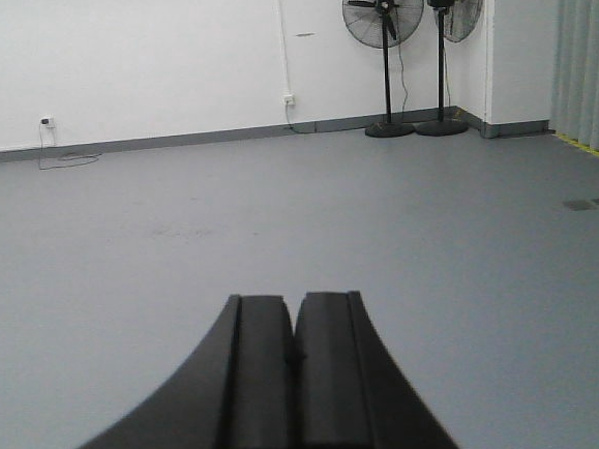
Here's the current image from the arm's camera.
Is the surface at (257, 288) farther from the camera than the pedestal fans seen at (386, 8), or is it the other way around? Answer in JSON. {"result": "pedestal fans seen at (386, 8)"}
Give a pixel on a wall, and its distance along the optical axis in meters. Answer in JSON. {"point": [160, 46], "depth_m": 3.9}
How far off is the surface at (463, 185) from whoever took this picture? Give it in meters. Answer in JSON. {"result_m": 2.8}
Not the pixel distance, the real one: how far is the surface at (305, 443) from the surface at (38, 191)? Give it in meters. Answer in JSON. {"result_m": 3.8}
